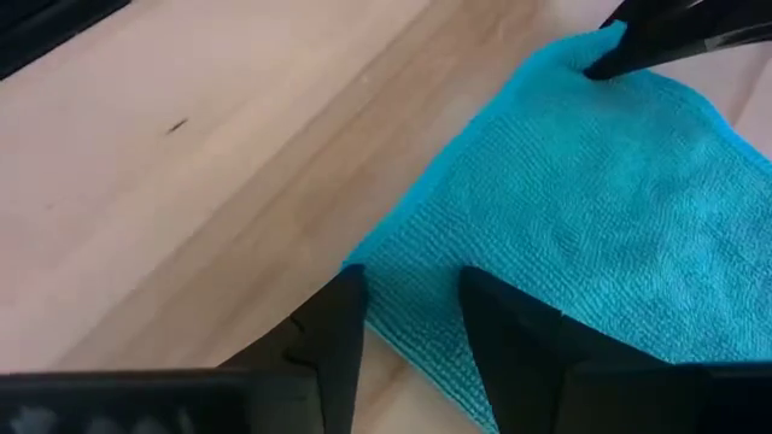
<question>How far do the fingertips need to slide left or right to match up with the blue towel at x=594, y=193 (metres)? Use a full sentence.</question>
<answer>Taken left-right from the claw, the blue towel at x=594, y=193 is located 0.053 metres to the right.</answer>
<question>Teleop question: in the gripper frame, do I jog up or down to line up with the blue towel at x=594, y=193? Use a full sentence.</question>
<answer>In gripper coordinates, pointing straight at the blue towel at x=594, y=193 requires the gripper to move up.</answer>
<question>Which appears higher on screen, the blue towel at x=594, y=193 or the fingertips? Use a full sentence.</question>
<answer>The blue towel at x=594, y=193 is higher in the photo.</answer>
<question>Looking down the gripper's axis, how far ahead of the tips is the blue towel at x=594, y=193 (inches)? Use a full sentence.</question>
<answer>The fingertips would draw even with the blue towel at x=594, y=193 after a forward move of 0.7 inches.</answer>
